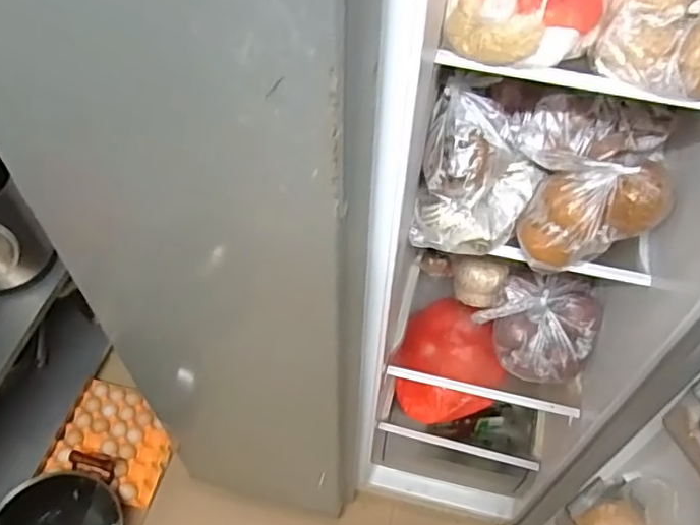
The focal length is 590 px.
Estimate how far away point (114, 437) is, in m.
1.575
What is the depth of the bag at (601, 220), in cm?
82.1
